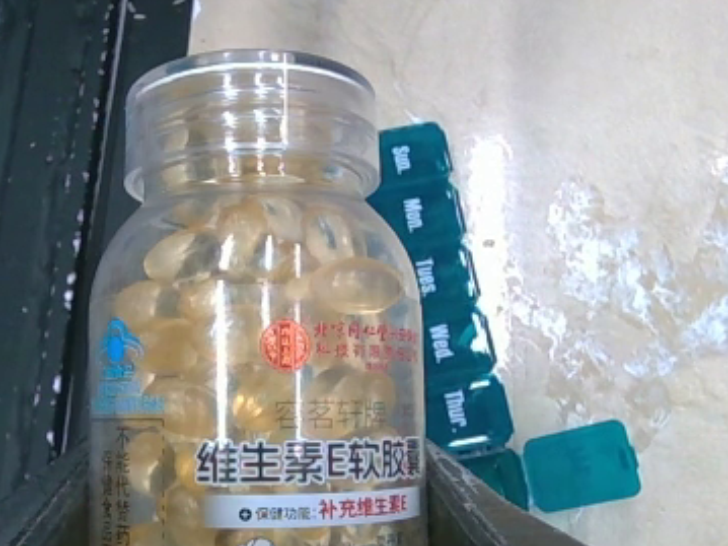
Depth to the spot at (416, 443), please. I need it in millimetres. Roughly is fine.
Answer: 113 mm
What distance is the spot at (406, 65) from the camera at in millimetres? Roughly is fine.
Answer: 401 mm
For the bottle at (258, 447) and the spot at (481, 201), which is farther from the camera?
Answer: the spot at (481, 201)
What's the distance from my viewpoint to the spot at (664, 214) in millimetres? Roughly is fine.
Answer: 373 mm
